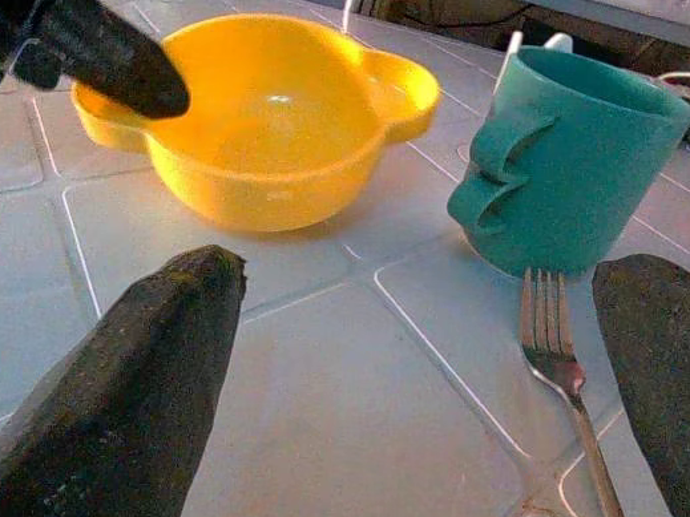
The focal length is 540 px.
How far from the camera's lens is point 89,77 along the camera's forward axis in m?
0.18

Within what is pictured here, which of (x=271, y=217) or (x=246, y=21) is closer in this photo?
(x=271, y=217)

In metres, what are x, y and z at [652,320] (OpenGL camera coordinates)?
(0.047, -0.010, -0.082)

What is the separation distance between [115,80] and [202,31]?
7.3cm

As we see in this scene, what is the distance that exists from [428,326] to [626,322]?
0.13 m

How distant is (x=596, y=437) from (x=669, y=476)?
0.12 metres

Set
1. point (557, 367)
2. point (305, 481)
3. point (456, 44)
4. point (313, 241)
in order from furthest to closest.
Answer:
point (456, 44), point (313, 241), point (557, 367), point (305, 481)

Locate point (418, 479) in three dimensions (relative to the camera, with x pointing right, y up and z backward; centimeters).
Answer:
(2.2, -6.5, -16.1)

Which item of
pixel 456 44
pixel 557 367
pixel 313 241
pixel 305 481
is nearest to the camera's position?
pixel 305 481

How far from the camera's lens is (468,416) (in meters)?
0.18

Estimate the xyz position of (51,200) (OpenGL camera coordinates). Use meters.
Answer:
(-0.125, 0.025, -0.231)

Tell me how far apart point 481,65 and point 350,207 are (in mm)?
385

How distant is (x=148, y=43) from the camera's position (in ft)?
0.65

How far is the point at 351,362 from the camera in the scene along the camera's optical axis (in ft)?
0.63

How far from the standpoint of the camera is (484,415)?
18.6 centimetres

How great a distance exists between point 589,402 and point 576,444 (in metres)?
0.02

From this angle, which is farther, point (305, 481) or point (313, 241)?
point (313, 241)

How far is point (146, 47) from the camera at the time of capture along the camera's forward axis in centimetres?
19.8

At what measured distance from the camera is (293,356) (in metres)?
0.19

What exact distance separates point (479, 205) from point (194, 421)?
15.3 centimetres

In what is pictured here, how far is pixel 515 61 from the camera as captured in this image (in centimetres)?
21.9

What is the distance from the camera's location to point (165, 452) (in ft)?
0.23
